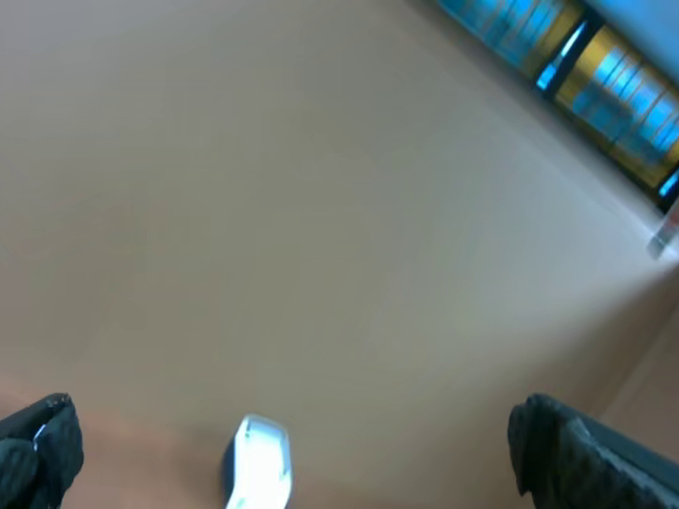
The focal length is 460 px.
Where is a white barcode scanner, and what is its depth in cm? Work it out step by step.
Position in the image: (255, 458)
Edges: (224, 461), (290, 461)
Apparent size = 290 - 224 = 66 px
Actual size ~ 10.7 cm
Depth = focal length * actual size / apparent size = 460 * 10.7 / 66 = 74.6 cm
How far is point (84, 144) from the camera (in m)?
0.620
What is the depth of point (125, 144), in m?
0.632
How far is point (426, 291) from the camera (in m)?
0.818
